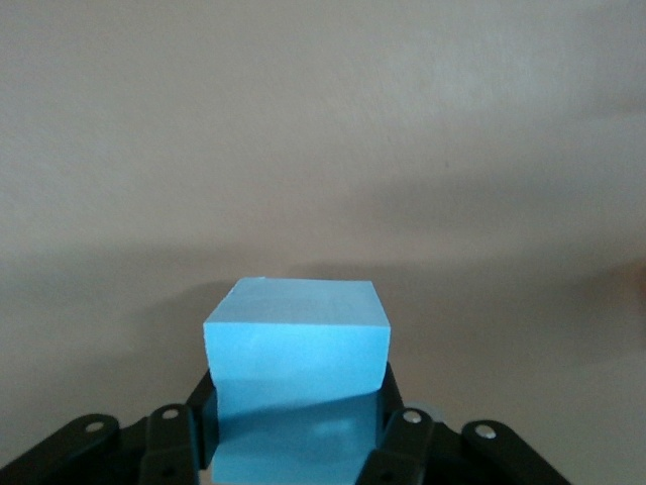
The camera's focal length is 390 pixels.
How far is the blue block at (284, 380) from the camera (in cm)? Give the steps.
Physical size: about 5.6 cm
Edges: (213, 380), (382, 380)
Size in the image = 382 - 213 = 169 px
Depth = focal length * physical size / size in the image = 390 * 5.6 / 169 = 12.9 cm
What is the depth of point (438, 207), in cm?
23.4
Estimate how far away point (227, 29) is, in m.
0.202
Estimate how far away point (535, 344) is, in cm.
25.8
